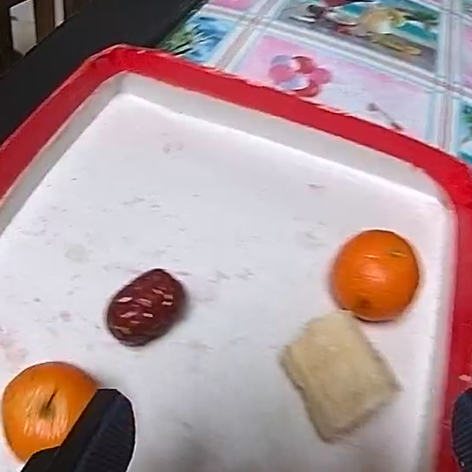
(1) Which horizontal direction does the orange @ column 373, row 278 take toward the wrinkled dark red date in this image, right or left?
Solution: left
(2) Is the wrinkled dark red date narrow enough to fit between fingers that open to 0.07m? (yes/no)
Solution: yes
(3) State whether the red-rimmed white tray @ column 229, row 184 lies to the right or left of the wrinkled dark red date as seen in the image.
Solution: right
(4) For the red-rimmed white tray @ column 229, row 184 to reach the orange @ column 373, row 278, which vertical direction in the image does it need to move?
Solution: down
